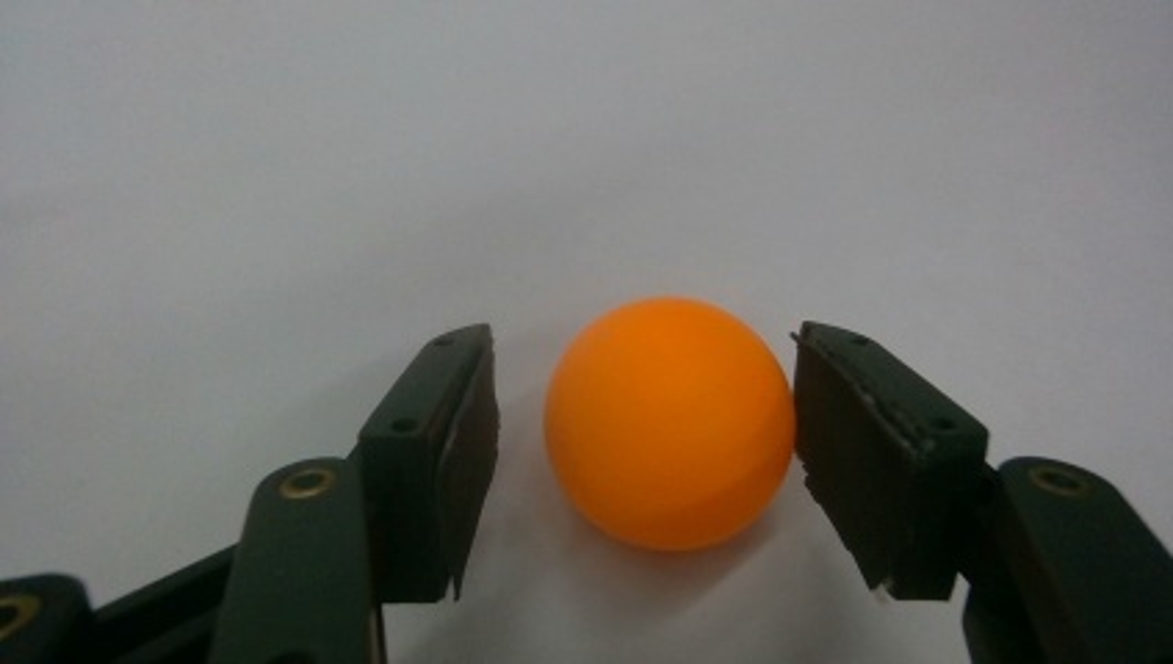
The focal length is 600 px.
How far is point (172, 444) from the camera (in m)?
0.11
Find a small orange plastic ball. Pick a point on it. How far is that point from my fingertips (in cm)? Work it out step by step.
Where the fingertips would meet: pixel (638, 372), depth ~ 11.4 cm
Small orange plastic ball: pixel (670, 421), depth ~ 8.3 cm
Forward = object depth - fingertip depth = 8.3 - 11.4 = -3.1 cm
Right of the fingertips ~ 0.2 cm
Down from the fingertips ~ 0.5 cm
Distance = sqrt(forward**2 + right**2 + down**2) = sqrt((-3.1)**2 + 0.2**2 + 0.5**2) = 3.1 cm
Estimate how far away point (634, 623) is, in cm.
9.9
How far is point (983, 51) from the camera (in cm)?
20.3
